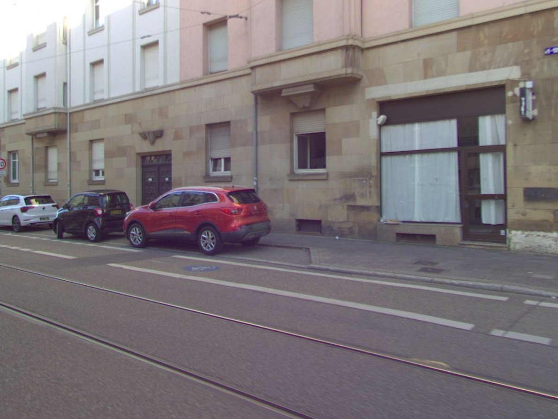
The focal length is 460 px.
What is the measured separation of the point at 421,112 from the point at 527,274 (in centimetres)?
503

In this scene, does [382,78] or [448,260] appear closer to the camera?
[448,260]

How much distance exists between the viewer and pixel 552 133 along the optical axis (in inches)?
406

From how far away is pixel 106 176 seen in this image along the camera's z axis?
19.7 m

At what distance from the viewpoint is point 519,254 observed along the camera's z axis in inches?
420

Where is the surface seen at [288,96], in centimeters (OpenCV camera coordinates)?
(26, -319, 1344)

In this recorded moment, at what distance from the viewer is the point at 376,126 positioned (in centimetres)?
1250

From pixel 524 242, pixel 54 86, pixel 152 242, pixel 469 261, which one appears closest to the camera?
pixel 469 261

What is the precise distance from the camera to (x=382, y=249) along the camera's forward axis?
11744mm

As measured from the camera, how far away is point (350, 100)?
42.3ft

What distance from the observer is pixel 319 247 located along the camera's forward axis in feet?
39.2

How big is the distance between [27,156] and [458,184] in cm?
2190

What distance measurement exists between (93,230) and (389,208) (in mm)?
8583

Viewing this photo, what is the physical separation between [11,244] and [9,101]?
50.9 feet

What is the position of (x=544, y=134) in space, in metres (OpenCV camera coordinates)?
(5.56, -1.57, 10.39)

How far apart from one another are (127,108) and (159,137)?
2630 mm

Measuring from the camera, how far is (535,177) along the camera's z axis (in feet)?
34.5

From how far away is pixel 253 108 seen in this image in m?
14.6

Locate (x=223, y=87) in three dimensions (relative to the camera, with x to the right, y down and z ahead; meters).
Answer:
(-1.91, -4.06, 15.56)

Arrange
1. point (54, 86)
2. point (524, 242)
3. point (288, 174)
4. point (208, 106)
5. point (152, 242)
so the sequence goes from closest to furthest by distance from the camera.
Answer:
point (524, 242), point (152, 242), point (288, 174), point (208, 106), point (54, 86)

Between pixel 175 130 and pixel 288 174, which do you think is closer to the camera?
pixel 288 174

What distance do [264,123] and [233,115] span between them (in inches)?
52.6

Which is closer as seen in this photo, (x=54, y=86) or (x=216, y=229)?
(x=216, y=229)
